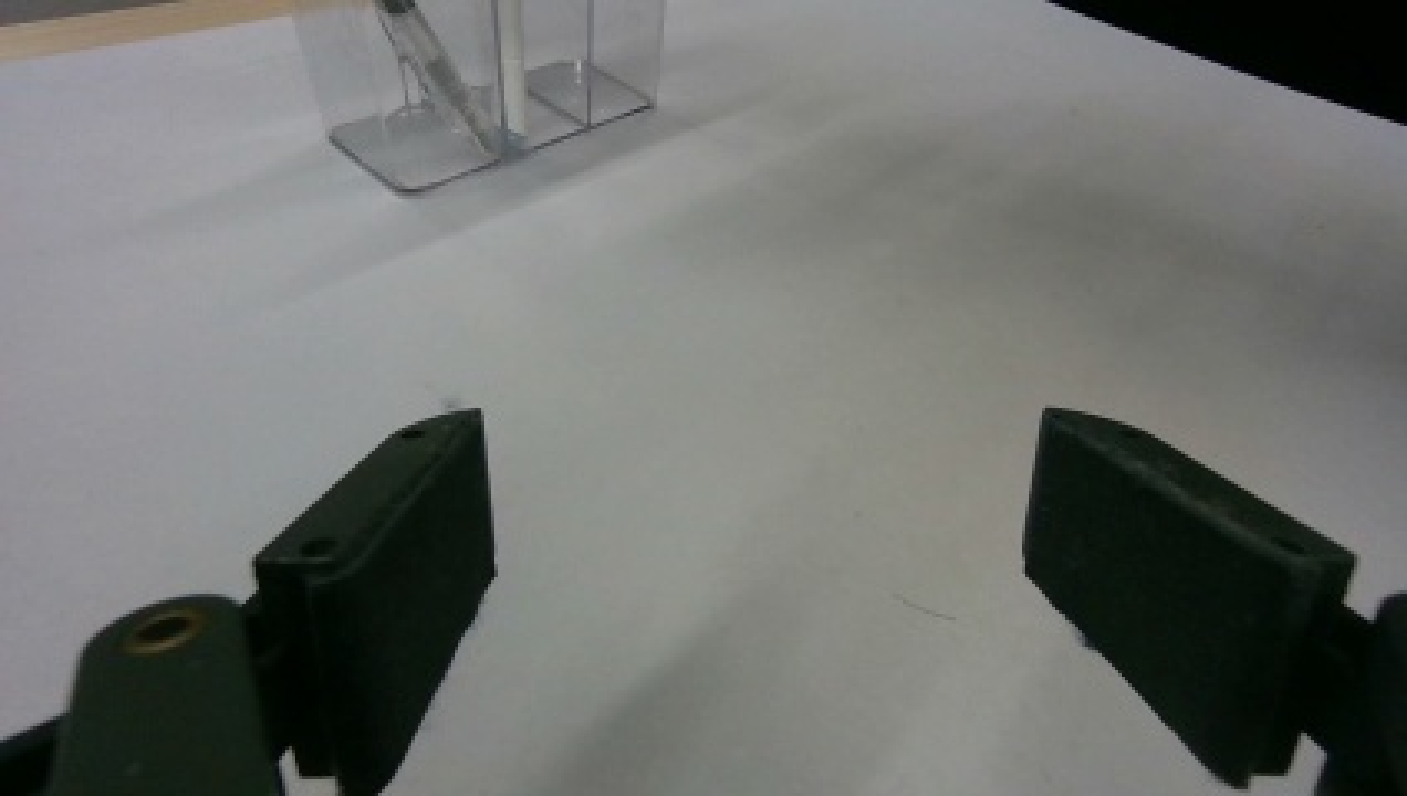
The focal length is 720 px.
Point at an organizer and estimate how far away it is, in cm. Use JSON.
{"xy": [456, 81], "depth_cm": 23.6}
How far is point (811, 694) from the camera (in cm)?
14.9
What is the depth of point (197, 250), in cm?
22.1
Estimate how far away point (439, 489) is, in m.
0.081
